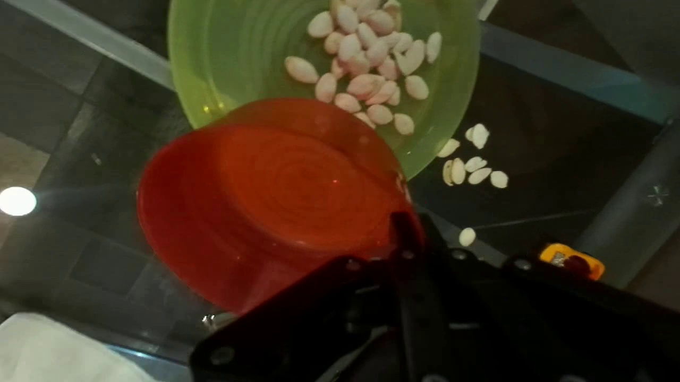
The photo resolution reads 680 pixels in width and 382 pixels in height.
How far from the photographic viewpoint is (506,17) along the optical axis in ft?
0.898

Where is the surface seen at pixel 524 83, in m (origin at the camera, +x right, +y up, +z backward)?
(0.138, 0.083, -0.296)

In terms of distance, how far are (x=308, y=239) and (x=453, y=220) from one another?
0.161 m

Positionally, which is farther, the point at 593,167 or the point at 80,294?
the point at 593,167

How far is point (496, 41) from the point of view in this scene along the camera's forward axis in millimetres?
278

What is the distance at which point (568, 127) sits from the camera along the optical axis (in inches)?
12.66

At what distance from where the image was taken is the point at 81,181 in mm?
245

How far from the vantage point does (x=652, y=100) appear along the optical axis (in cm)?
33.3

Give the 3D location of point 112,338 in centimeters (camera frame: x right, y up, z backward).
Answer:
(-17.2, -10.9, -29.2)

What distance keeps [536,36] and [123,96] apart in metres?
0.282

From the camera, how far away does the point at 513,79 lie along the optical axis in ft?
0.959

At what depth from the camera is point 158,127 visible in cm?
24.4

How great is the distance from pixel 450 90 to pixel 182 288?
24.0 cm

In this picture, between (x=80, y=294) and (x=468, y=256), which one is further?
(x=80, y=294)

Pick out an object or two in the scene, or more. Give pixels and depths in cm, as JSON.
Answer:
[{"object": "yellow bowl", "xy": [234, 48], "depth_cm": 23.4}]

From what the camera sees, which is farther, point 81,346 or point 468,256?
point 81,346

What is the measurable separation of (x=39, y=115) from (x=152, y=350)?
0.615 feet

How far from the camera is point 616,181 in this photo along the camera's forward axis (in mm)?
359
